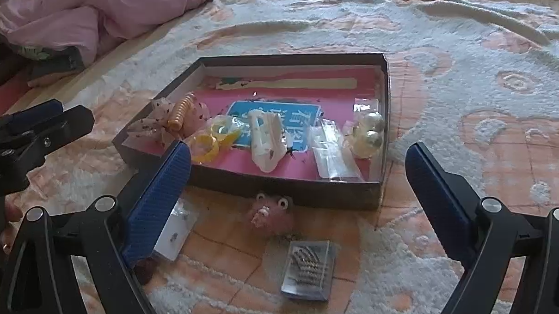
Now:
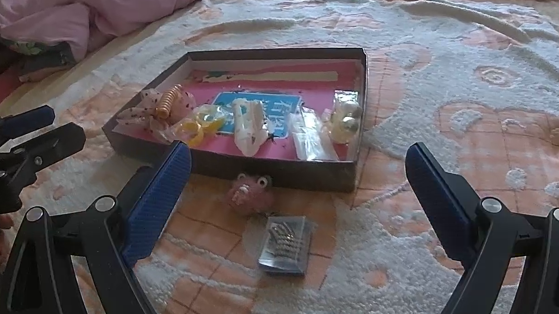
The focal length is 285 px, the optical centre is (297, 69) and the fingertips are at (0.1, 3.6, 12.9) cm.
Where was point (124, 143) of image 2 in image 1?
[136, 158]
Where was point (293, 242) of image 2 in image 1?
[318, 269]
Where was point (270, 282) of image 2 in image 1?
[292, 308]
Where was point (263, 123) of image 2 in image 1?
[282, 137]
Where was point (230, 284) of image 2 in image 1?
[251, 310]
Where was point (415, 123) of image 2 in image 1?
[439, 134]
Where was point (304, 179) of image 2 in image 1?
[325, 197]
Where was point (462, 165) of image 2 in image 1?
[487, 180]
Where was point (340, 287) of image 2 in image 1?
[364, 313]
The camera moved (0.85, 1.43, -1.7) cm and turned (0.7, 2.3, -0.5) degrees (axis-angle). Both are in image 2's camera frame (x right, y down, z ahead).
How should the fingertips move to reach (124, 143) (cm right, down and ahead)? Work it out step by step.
In image 1: (136, 158)
Lens distortion: significant, but it mostly cancels in the depth
Without the rotation = (136, 158) rotated by (-0.7, -2.3, 0.5) degrees = (119, 163)
Disparity in y = 163 - 143 = 20 px
Pixels from centre = 163 - 69 = 94 px
Depth = (focal length * move down - pixels from centre * move ahead) / disparity = (285 * 1.43 - 94 * (-1.7)) / 20 = (407.55 - (-159.8)) / 20 = 567.35 / 20 = 28.4 cm
Right of the camera: about -20.5 cm
Down from the camera: about 8.8 cm
Offset = (right, down, depth) - fingertips = (-20.5, 8.8, 28.4) - (0.1, 3.6, 12.9) = (-20.6, 5.2, 15.5) cm
Would closing now pinch that exact spot? no
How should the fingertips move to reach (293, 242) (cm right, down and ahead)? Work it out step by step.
In image 1: (318, 269)
Lens distortion: too large to triangulate
Depth: about 16.7 cm
Right of the camera: about -0.2 cm
Down from the camera: about 11.8 cm
Offset = (right, down, depth) - fingertips = (-0.2, 11.8, 16.7) - (0.1, 3.6, 12.9) = (-0.3, 8.2, 3.8) cm
Would closing now pinch that exact spot? no
